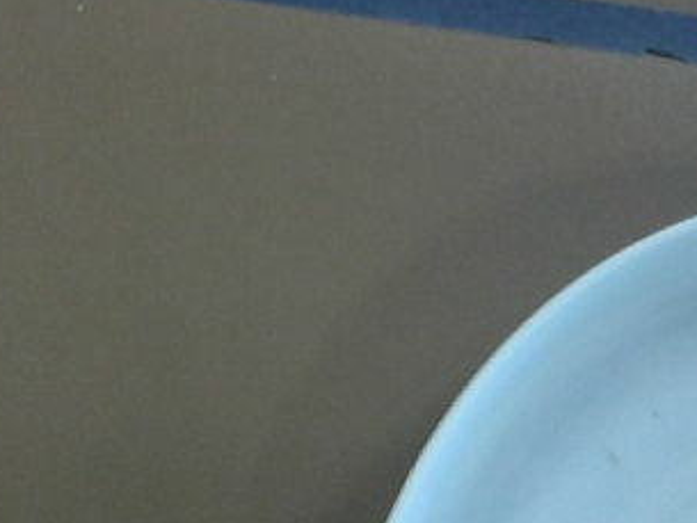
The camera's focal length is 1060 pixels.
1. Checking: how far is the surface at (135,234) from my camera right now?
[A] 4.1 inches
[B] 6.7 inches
B
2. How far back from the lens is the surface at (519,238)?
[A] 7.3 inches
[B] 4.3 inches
A
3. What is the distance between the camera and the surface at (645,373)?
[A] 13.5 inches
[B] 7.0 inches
B
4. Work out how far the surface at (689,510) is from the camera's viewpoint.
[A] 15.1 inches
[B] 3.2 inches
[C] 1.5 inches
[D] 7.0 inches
D
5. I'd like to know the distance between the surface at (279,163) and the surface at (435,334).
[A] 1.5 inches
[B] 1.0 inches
A
